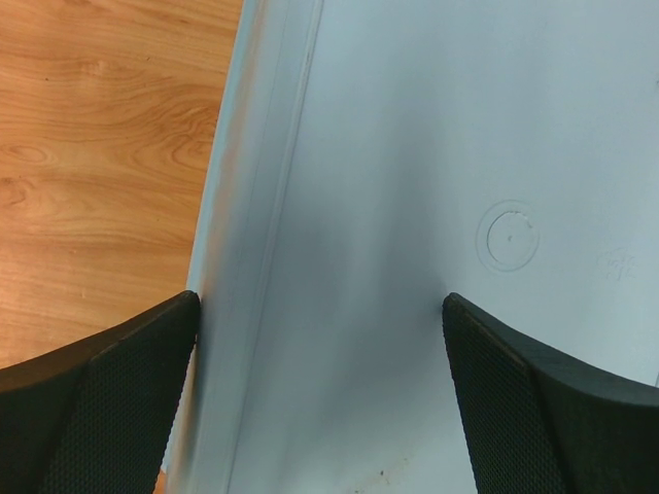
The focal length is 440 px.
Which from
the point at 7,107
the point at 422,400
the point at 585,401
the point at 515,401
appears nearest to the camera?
the point at 585,401

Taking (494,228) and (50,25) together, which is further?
(50,25)

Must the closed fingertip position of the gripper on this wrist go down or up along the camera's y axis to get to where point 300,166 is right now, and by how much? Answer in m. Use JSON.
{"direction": "up", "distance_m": 0.043}

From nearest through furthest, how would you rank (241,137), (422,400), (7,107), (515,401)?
(515,401) → (241,137) → (422,400) → (7,107)

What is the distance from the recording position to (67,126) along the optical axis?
18.8 cm

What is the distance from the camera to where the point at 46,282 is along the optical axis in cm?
19.4

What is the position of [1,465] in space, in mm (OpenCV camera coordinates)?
(-47, 32, 64)

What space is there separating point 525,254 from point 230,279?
0.100 meters

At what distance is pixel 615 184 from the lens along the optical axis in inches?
6.19

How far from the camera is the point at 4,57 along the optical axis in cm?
18.0

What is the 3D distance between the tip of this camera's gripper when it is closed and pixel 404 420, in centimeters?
4.9

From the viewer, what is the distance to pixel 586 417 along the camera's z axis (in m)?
0.063

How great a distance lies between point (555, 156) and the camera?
0.150 m

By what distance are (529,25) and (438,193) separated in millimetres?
63

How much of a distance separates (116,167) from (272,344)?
0.116 m

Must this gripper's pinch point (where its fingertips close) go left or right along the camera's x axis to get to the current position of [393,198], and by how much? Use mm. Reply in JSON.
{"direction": "right", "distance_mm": 24}

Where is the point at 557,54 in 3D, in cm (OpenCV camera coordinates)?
(7.7, -6.5, 14.6)

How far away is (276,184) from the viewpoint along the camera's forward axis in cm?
13.1

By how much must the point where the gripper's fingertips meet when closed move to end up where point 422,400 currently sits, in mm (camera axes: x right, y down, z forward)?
(35, 34, 1)

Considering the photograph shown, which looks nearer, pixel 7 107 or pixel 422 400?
pixel 422 400

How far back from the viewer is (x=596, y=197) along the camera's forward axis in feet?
0.512

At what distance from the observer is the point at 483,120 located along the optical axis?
14.3 centimetres

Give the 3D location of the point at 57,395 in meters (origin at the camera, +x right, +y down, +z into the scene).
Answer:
(-0.046, 0.025, 0.076)

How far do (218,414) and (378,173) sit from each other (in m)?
0.089

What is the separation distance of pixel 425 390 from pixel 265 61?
0.383 feet

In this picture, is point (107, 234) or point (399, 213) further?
point (107, 234)

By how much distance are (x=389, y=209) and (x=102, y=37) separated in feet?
0.482
